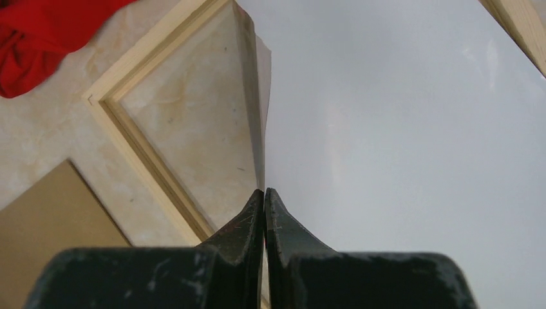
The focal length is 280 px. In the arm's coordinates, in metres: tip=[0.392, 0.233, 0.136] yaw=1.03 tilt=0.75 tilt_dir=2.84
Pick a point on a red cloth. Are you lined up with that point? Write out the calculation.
Red cloth: pixel (38, 39)
Spot straight below the gripper: (294, 160)
Offset right in the image: about -0.215 m
Offset up in the image: about 0.105 m
Image right, in the arm's axes = (cos(yaw), sin(yaw)) = (cos(1.03), sin(1.03)) = (0.515, 0.857)
Image up, in the arm's axes = (-sin(yaw), cos(yaw)) = (-0.857, 0.515)
Move = offset right * image right + offset up * image up = -0.215 * (0.515, 0.857) + 0.105 * (-0.857, 0.515) = (-0.201, -0.130) m
Target = tip + move = (0.392, 0.233) + (-0.201, -0.130) = (0.191, 0.103) m
Length of the move = sqrt((-0.201)^2 + (-0.130)^2) = 0.239 m
Lined up (within 0.02 m)? 0.239 >= 0.02, so no
